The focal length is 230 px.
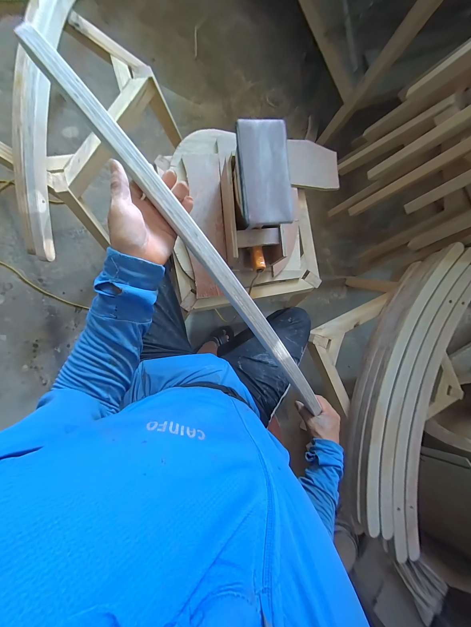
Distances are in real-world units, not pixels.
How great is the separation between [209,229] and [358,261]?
2.720 feet

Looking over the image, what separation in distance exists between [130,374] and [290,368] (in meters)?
0.276

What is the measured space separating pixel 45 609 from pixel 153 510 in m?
0.056

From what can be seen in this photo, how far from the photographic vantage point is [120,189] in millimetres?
276

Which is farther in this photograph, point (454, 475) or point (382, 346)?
point (454, 475)

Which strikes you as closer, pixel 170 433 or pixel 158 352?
pixel 170 433

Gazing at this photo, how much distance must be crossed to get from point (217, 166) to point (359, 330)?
102.2 centimetres

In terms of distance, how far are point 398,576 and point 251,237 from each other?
1.398 metres

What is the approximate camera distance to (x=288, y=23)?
1176mm

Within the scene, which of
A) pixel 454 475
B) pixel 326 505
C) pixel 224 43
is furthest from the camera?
pixel 224 43

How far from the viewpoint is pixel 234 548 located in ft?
0.487

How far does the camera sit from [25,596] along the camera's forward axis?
0.338 feet

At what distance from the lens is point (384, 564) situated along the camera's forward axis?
92.1cm

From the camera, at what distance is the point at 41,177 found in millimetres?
576

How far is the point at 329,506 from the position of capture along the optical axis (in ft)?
1.413

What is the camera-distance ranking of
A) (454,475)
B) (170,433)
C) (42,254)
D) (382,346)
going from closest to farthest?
1. (170,433)
2. (42,254)
3. (382,346)
4. (454,475)

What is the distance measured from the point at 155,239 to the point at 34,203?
51.3 centimetres

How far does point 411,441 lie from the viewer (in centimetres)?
67.3

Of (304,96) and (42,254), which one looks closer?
(42,254)

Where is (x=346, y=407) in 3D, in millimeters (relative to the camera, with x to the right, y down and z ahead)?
(365, 312, 744)

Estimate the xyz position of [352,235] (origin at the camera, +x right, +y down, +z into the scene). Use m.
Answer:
(0.584, -0.391, 1.127)

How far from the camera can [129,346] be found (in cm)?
32.0

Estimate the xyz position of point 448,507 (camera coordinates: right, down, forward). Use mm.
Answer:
(860, 786, 913)
